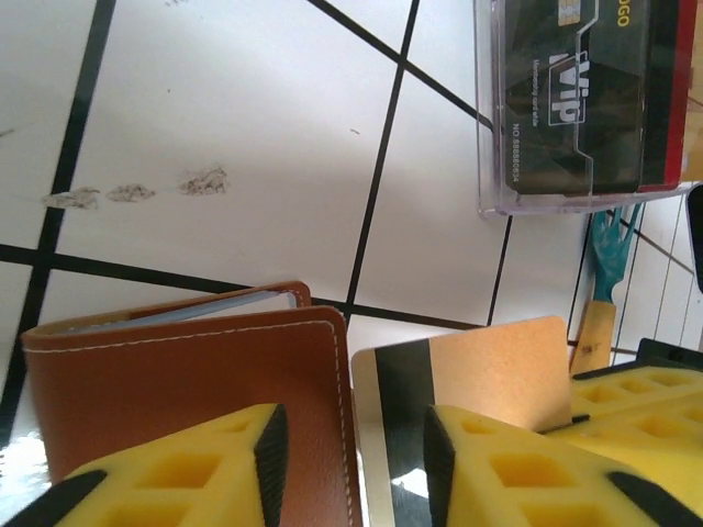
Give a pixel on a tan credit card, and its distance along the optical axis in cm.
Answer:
(494, 362), 10.3 cm

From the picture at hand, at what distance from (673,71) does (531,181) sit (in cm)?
8.2

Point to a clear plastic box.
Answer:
(582,99)

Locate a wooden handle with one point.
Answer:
(594,334)

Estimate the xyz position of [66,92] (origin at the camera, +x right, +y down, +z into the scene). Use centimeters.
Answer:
(-6.9, -4.2, 10.4)

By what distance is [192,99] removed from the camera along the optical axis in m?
0.123

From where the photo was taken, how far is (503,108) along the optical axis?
0.206m

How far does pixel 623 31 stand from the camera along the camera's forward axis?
0.180 metres

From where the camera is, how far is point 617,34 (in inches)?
7.12

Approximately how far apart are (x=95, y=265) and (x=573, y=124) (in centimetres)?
19.7

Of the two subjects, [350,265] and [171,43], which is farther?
[350,265]

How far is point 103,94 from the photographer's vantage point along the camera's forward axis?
0.358ft

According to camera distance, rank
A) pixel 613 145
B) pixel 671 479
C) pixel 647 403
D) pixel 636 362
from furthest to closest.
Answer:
1. pixel 613 145
2. pixel 636 362
3. pixel 647 403
4. pixel 671 479

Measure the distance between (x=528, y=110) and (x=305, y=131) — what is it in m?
0.115

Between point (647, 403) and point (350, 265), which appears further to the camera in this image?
point (350, 265)

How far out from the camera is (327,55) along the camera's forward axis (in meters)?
0.150

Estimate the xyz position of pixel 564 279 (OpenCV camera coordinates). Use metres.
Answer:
(0.141, 0.009, 0.284)

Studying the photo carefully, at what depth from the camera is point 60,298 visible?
10.8cm

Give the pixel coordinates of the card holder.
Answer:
(187, 373)

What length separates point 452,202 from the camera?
0.662 ft

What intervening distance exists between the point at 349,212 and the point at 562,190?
108 mm
